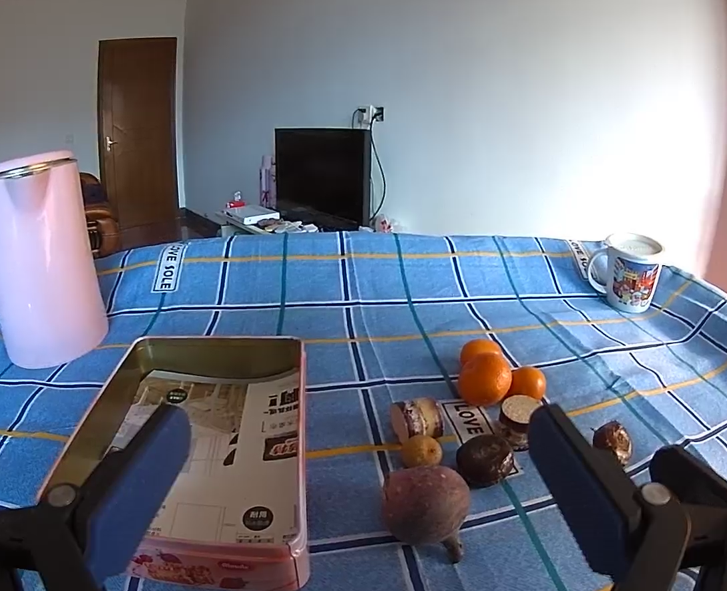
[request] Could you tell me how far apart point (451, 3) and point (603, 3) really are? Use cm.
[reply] Close to 64 cm.
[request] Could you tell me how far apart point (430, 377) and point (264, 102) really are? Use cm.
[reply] Close to 267 cm.
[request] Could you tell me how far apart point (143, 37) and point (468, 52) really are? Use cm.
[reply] Close to 374 cm.
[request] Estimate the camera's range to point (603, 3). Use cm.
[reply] Approximately 90 cm.
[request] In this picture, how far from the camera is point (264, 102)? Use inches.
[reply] Point (264, 102) sits about 99 in away.
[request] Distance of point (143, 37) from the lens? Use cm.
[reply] Somewhere near 320 cm.
